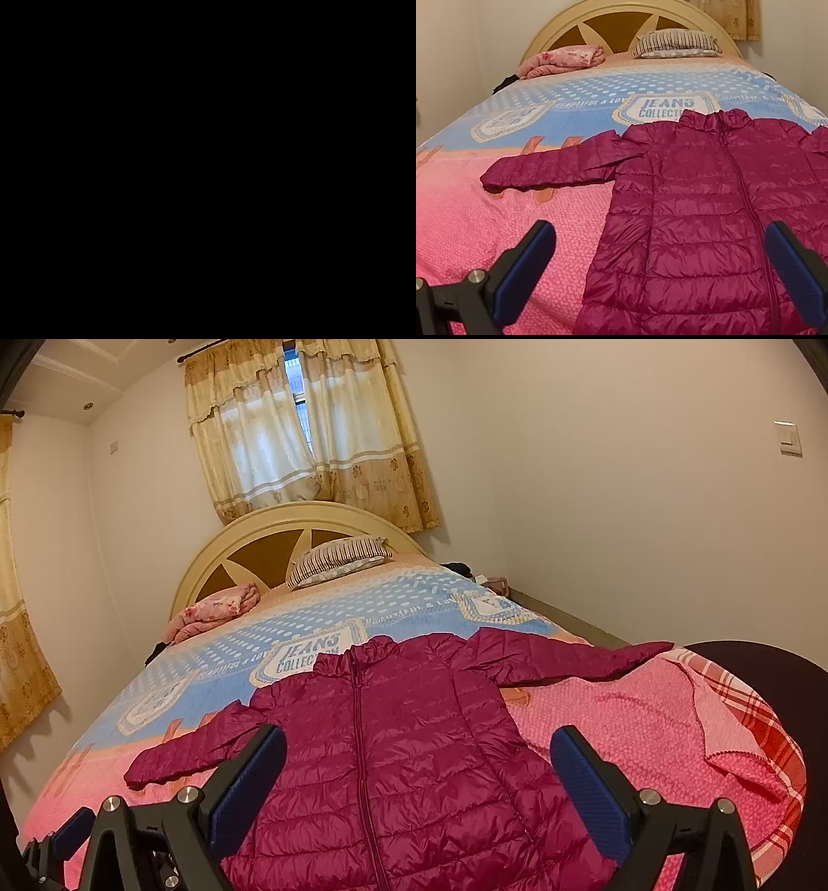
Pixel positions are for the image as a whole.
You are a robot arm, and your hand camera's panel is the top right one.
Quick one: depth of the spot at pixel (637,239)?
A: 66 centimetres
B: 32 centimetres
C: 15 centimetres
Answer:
B
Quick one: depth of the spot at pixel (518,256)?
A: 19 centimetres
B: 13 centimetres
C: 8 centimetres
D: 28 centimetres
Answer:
C
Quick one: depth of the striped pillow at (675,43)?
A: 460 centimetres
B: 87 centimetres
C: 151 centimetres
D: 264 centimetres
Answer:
C
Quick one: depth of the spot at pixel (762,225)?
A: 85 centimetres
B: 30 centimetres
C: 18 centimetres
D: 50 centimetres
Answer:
B
